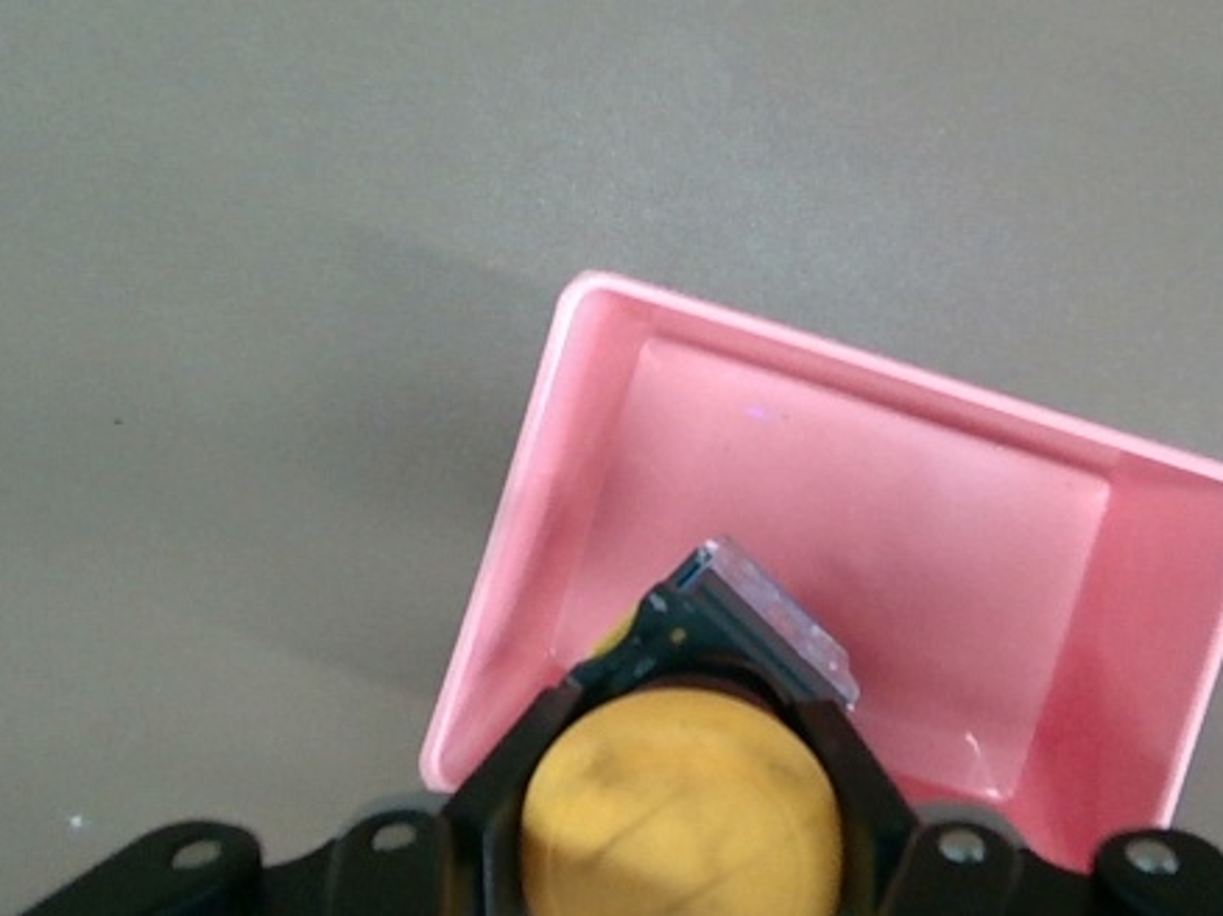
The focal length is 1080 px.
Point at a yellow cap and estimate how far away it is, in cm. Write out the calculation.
Position in the image: (679, 819)
Edges: (523, 851), (839, 851)
Apparent span = 839 - 523 = 316 px
Actual span ≈ 3.7 cm
Depth = focal length · actual span / apparent span = 1080 · 3.7 / 316 = 12.6 cm
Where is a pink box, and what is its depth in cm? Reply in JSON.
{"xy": [1026, 573], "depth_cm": 28.1}
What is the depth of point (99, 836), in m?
0.28
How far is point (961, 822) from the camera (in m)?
0.12
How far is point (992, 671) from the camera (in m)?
0.28
